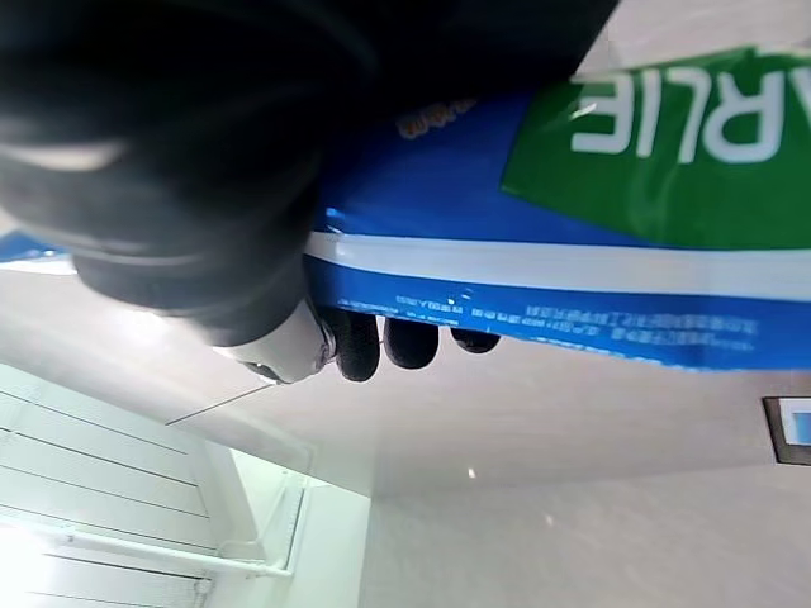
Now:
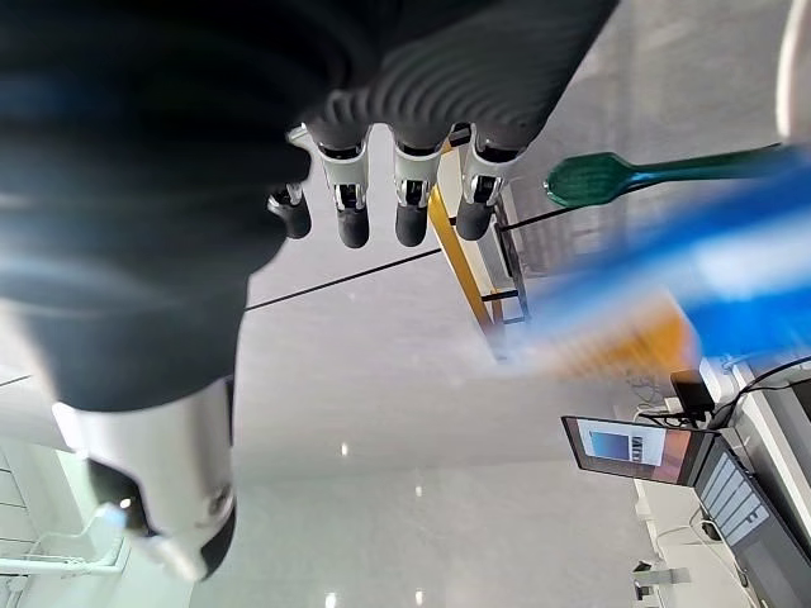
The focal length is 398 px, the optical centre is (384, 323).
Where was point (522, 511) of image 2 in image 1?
[701, 517]
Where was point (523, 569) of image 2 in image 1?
[711, 577]
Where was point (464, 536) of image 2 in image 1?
[636, 544]
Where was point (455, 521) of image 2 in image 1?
[624, 529]
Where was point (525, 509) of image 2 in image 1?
[704, 515]
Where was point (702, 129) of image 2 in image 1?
out of view
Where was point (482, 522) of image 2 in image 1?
[655, 530]
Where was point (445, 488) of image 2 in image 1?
[607, 495]
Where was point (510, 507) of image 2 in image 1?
[686, 513]
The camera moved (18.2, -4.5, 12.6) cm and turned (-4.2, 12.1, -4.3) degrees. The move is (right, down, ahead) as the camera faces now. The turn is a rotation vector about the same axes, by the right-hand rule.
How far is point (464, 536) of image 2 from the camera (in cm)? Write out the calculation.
Same point in image 1: (636, 544)
Lens distortion: small
With the camera's turn undone = (636, 544) rotated by (4.2, -12.1, 4.3) degrees = (511, 502)
Shift in x = 511 - 464 = 47 px
Pixels from centre = 511 - 384 = 127 px
Depth = (focal length * move right - pixels from centre * move ahead) / shift = (398 * 18.2 - 127 * 12.6) / 47 = (7243.6 - 1600.2) / 47 = 5643.4 / 47 = 120.1 cm
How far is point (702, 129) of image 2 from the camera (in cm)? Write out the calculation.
Same point in image 1: out of view, so can't triangulate
Depth by eye: about 36.3 cm
